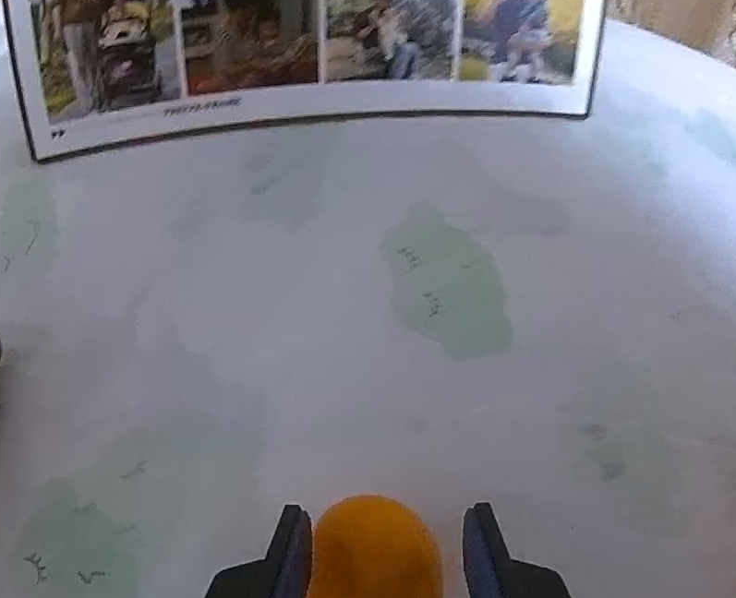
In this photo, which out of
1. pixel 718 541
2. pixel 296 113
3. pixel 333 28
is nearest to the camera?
pixel 718 541

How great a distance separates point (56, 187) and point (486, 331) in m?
0.201

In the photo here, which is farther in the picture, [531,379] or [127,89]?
[127,89]

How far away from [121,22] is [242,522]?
21.5 cm

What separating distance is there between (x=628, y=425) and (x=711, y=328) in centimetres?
7.1

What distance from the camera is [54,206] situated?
226 mm

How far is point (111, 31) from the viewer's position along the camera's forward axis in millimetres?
219

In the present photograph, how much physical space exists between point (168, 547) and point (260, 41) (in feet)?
0.694

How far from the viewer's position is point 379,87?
0.264 meters

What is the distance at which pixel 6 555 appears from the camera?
137mm

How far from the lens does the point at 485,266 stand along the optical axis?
0.218 metres

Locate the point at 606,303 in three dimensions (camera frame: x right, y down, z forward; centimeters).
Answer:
(9.4, 0.0, 21.2)

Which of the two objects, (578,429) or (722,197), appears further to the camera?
(722,197)

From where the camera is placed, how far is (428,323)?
0.654ft

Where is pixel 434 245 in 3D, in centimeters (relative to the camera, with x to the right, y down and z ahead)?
(2.6, -2.1, 22.2)

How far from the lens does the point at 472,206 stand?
0.239 meters

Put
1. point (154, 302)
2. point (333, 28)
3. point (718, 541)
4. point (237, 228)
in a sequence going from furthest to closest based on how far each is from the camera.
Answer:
point (333, 28)
point (237, 228)
point (154, 302)
point (718, 541)

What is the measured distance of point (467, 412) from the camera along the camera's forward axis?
0.179 meters

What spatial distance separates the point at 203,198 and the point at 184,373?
3.33 inches

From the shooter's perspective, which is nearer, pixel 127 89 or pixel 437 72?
pixel 127 89

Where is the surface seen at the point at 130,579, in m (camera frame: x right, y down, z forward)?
(-0.069, 0.078, 0.138)

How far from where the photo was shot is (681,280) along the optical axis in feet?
0.739

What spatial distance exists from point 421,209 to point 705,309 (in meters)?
0.131
